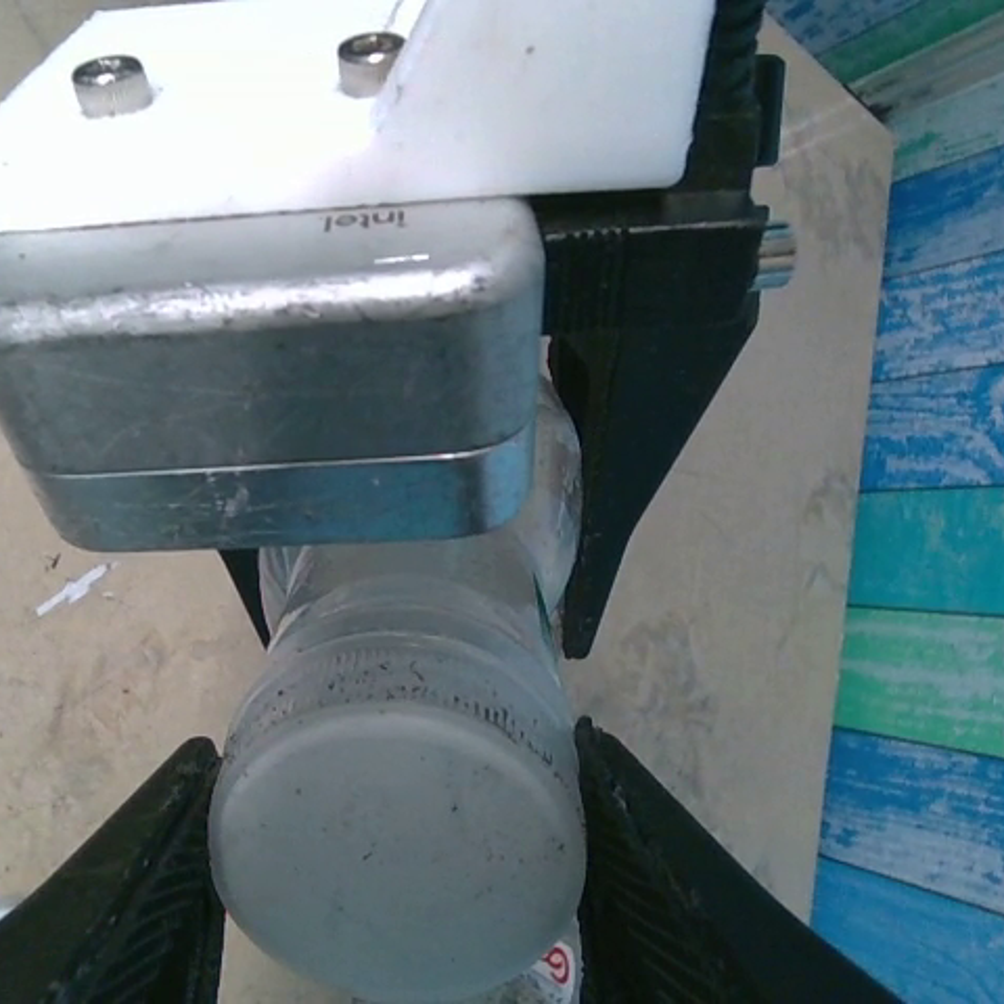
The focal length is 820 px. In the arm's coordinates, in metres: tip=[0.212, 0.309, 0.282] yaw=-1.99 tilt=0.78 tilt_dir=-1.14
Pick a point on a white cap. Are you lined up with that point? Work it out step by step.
White cap: at (400, 848)
Where the gripper would land if lowered vertically: (399, 776)
Gap right in the picture ≈ -0.009 m
Gap up in the picture ≈ -0.002 m
Picture right, in the arm's axes = (cos(yaw), sin(yaw)) = (cos(-1.99), sin(-1.99)) = (-0.407, -0.913)
Picture up, in the arm's axes = (-sin(yaw), cos(yaw)) = (0.913, -0.407)
Move = gap right × picture right + gap up × picture up = -0.009 × (-0.407, -0.913) + (-0.002) × (0.913, -0.407) = (0.002, 0.009) m
Goal = tip + move = (0.212, 0.309) + (0.002, 0.009) = (0.214, 0.318) m
Distance to move = √(0.002² + 0.009²) = 0.009 m
Lined up (within 0.02 m)? 0.009 < 0.02, so yes
